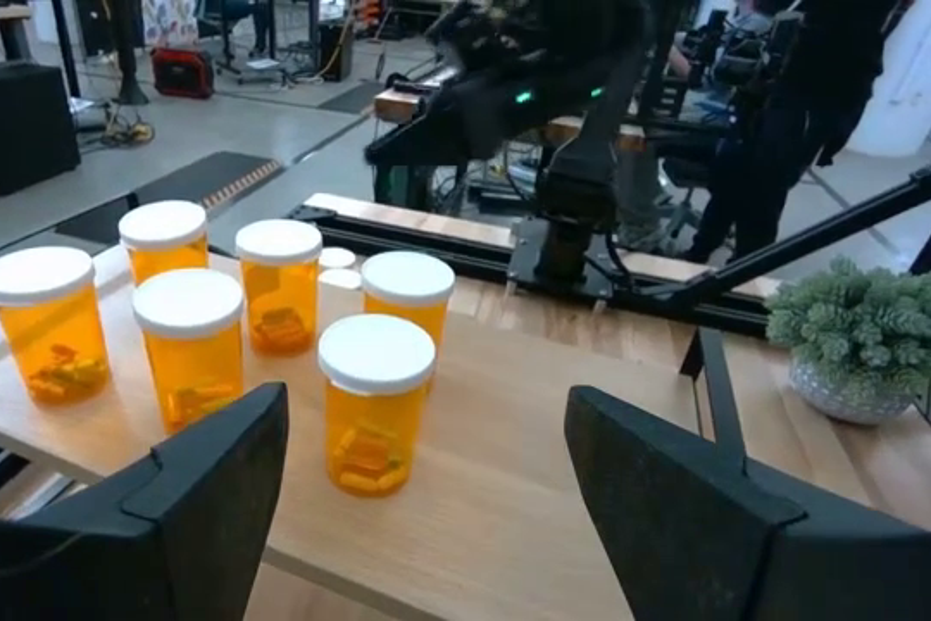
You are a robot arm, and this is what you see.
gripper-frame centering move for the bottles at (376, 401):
0.6 in left; 1.7 in down
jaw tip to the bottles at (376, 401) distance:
3.8 in
